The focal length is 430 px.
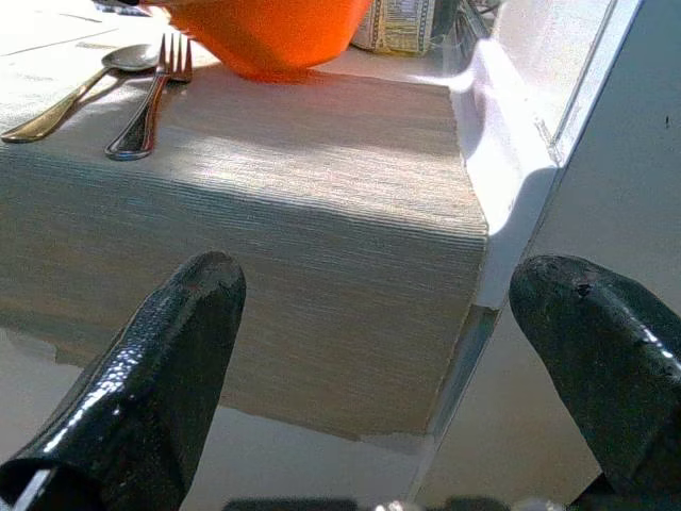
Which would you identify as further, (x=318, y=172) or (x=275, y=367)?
(x=275, y=367)

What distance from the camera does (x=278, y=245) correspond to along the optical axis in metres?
0.190

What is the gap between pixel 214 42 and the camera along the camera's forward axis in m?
0.277

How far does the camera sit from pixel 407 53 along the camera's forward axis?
446mm

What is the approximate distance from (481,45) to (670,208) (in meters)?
0.296

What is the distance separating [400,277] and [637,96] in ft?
0.340

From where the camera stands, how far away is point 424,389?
231 mm

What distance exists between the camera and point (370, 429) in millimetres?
275

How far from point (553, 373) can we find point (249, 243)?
0.453 ft

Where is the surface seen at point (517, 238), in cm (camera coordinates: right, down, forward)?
(6.9, -0.5, 16.5)

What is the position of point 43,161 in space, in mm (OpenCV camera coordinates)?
(-136, -42, 197)

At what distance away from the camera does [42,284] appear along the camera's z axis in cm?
25.6

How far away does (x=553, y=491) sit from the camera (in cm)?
26.9

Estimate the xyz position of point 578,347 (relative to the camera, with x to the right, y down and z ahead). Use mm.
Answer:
(44, 18, 78)

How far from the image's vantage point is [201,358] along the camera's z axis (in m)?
0.076

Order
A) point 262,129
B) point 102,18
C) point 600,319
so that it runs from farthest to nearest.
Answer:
1. point 102,18
2. point 262,129
3. point 600,319

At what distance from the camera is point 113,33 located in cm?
42.5

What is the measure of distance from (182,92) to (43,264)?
0.452 feet

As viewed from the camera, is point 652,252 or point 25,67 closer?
point 652,252

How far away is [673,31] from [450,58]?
1.229 ft

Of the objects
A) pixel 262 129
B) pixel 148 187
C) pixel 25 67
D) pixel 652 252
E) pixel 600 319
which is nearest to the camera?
pixel 600 319

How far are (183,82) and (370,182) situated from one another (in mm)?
186
